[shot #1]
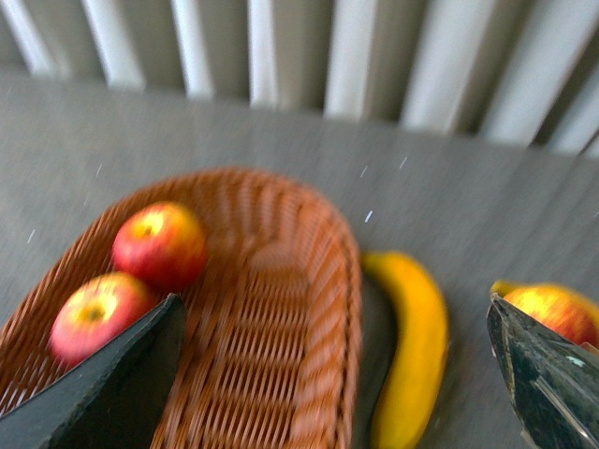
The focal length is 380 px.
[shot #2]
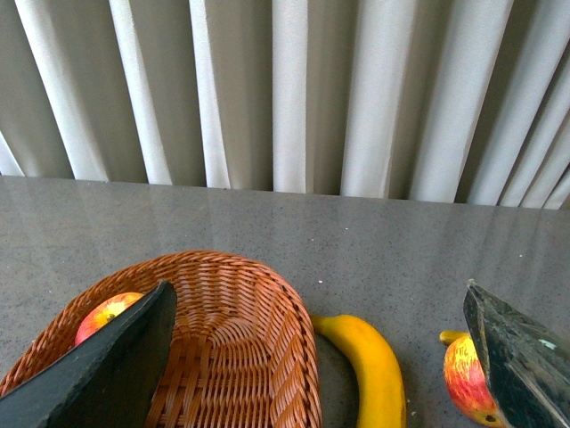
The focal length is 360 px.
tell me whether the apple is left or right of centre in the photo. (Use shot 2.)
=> Left.
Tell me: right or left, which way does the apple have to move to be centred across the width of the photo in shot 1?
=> Right.
